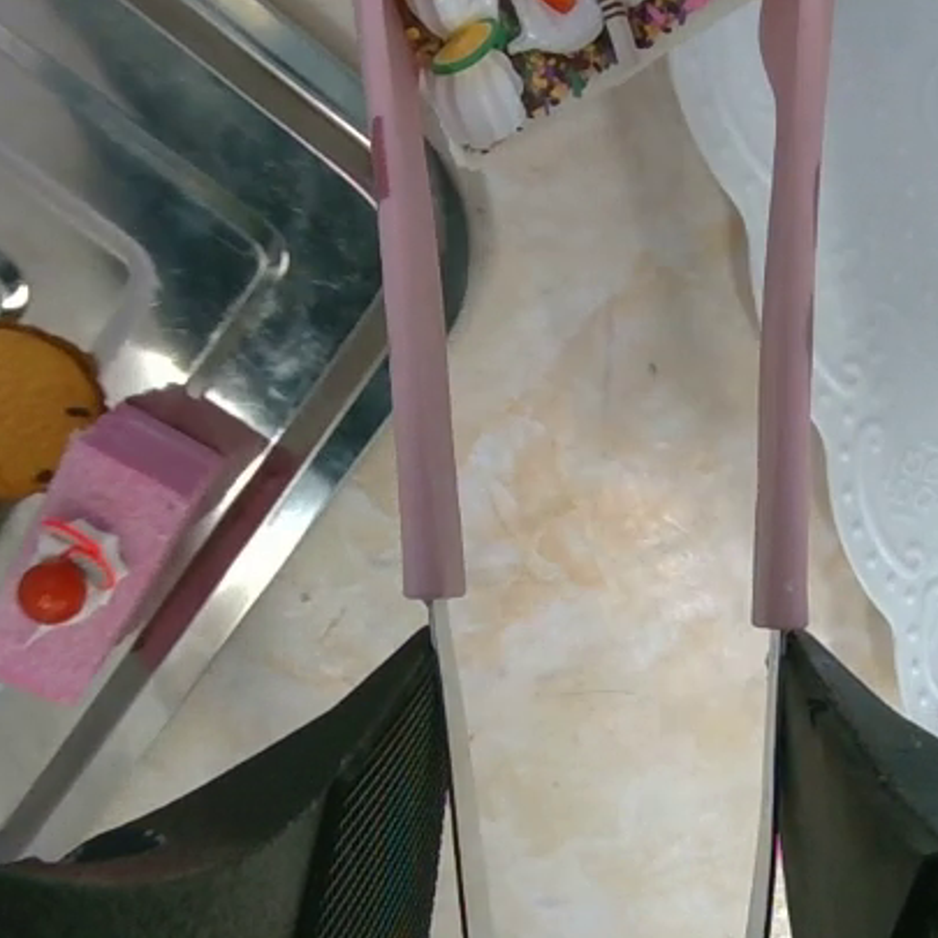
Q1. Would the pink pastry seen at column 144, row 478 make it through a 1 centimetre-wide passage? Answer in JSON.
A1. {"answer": false}

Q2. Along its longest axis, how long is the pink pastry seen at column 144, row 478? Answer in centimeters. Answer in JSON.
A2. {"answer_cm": 8.0}

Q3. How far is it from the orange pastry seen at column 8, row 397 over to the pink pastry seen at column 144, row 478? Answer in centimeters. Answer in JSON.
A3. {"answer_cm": 4.9}

